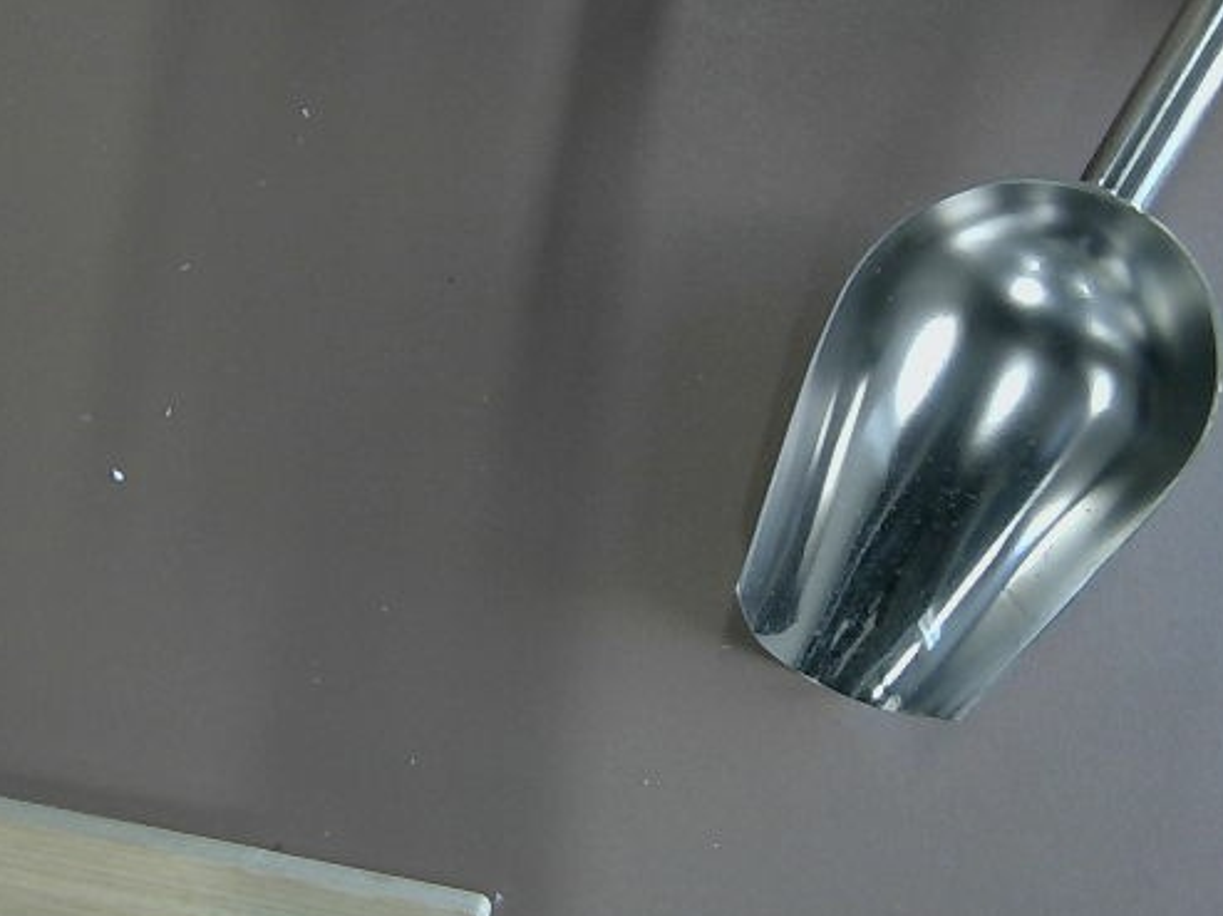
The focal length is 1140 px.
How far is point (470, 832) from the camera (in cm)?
33.0
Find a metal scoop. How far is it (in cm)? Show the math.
Position in the image: (1010, 386)
Edge pixels: (974, 189), (1211, 407)
Size in pixels = sqrt((1211 - 974)^2 + (407 - 189)^2) = 322 px
True size ≈ 8.0 cm
Depth = focal length * true size / size in pixels = 1140 * 8.0 / 322 = 28.3 cm
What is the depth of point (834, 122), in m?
0.330
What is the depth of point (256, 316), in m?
0.335
